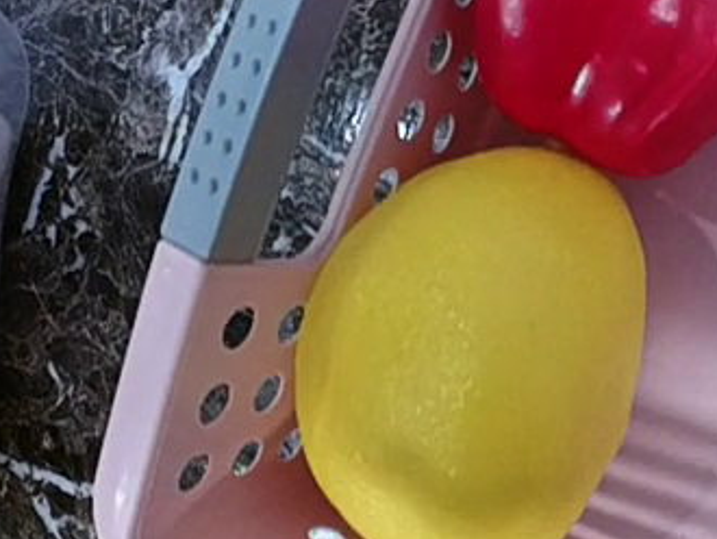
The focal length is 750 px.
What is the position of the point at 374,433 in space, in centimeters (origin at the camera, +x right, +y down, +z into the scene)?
(0.2, 2.7, 12.1)

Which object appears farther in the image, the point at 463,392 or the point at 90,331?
the point at 90,331

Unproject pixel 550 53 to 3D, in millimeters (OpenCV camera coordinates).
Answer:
(32, -36, 118)

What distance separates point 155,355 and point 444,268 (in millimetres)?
49

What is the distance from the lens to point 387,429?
0.12 m

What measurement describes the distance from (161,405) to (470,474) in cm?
5.1

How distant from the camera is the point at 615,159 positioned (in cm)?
12.5

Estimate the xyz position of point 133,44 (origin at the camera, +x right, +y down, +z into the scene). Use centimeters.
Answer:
(-7.5, -7.3, 23.0)

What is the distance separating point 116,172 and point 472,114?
0.13m

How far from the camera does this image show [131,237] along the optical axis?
230 mm

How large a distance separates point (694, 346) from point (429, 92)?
3.21 inches

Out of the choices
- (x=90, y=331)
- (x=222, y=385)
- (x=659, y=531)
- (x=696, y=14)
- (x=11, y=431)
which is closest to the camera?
(x=696, y=14)

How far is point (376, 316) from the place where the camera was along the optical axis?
0.12m

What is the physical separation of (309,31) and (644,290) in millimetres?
72

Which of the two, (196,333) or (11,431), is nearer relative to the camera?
(196,333)

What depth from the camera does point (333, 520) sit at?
0.503 ft

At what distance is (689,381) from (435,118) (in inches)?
3.22

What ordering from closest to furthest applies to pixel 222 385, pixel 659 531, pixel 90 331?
1. pixel 222 385
2. pixel 659 531
3. pixel 90 331

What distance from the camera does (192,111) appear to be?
0.22 meters

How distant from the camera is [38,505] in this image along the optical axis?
0.26m

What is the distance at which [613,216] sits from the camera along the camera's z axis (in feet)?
0.41

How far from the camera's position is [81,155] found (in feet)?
0.79

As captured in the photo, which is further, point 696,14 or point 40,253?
point 40,253
